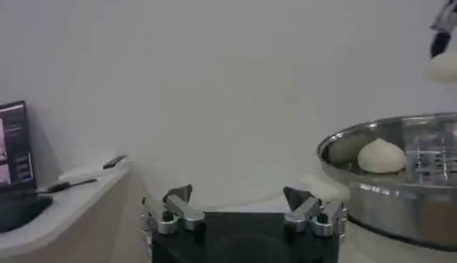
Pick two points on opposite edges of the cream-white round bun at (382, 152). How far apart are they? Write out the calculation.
True size ~ 6.4 cm
Edge pixels: (382, 139), (382, 173)
Size in the image = 173 - 139 = 34 px
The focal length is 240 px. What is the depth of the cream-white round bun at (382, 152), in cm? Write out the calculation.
Distance = focal length * true size / size in the image = 240 * 6.4 / 34 = 45.2 cm
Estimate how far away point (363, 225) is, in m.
0.304
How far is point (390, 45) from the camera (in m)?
0.604
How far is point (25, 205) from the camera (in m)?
0.452
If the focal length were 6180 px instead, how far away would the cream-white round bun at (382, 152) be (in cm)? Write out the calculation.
Distance = focal length * true size / size in the image = 6180 * 6.4 / 34 = 1163.3 cm
